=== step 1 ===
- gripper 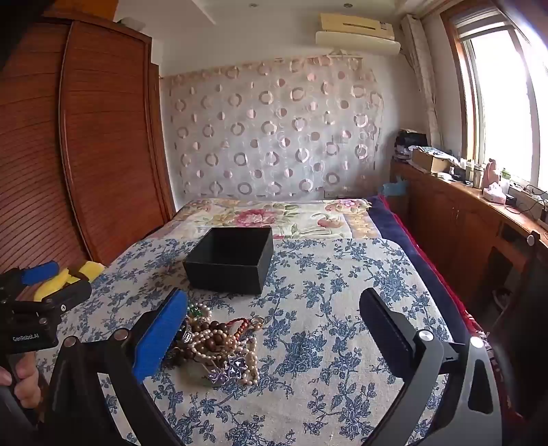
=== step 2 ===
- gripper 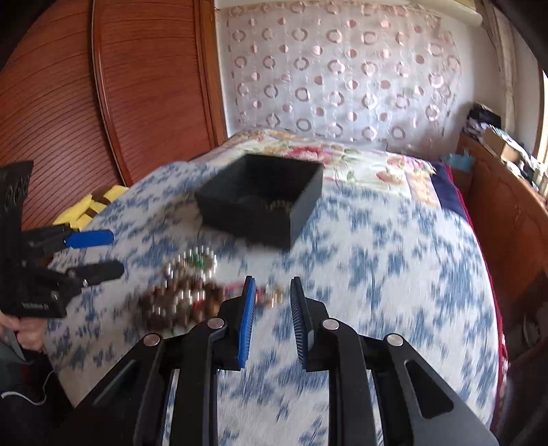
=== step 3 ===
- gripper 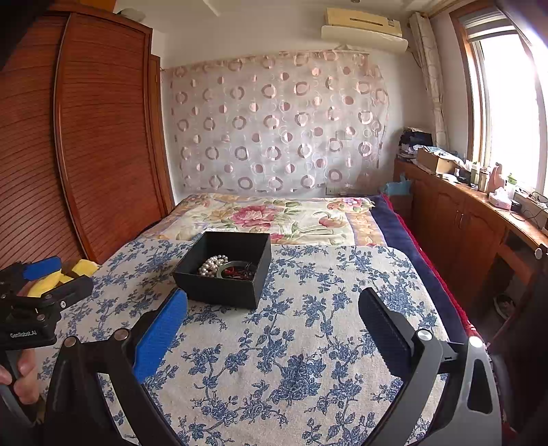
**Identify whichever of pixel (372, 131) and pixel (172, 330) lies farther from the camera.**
pixel (372, 131)

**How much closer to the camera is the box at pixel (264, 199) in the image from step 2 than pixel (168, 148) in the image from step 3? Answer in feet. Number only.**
5.7

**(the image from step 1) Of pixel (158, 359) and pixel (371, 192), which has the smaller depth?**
pixel (158, 359)

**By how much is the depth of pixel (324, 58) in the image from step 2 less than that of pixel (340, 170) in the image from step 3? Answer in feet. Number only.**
2.0

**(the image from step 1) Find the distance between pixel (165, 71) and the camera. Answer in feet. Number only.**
5.5

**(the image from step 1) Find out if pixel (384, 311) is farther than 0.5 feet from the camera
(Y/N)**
N

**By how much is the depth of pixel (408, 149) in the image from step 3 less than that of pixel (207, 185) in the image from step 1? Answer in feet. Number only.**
2.1

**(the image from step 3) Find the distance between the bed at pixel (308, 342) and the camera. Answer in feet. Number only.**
0.8

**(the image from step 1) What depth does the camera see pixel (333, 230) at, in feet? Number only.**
3.6

